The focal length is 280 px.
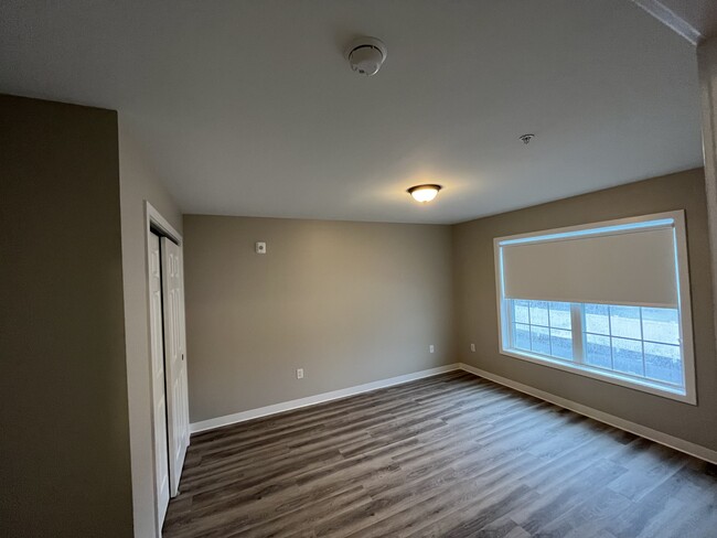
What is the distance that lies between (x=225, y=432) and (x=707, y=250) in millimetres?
4803

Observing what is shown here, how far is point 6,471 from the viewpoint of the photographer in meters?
1.08

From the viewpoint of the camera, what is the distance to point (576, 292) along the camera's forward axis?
3.19 m

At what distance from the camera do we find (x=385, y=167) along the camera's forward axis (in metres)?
2.05

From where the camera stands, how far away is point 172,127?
142 cm

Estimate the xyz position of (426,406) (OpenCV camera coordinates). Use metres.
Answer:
(0.84, 1.71, 3.54)

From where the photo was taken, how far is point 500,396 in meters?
3.71

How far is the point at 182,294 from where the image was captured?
2.94 meters

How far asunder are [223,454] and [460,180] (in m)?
3.33

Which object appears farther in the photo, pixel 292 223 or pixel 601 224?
pixel 292 223

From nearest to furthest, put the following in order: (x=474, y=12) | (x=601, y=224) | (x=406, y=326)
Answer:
1. (x=474, y=12)
2. (x=601, y=224)
3. (x=406, y=326)

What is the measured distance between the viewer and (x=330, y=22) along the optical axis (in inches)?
33.7

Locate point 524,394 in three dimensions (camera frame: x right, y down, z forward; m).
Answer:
(2.18, 1.65, 3.74)

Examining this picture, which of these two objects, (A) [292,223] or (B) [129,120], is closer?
(B) [129,120]

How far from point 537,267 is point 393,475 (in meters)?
2.90

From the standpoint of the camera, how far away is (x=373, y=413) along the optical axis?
11.1 ft

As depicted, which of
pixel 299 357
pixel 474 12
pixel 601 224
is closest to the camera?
pixel 474 12

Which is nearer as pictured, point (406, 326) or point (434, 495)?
point (434, 495)

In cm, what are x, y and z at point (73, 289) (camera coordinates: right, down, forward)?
(-118, 8, 118)

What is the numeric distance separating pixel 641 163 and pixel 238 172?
10.1 feet

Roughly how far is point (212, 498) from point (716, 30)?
10.7ft

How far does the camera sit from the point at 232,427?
322 centimetres

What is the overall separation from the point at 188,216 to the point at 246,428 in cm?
247
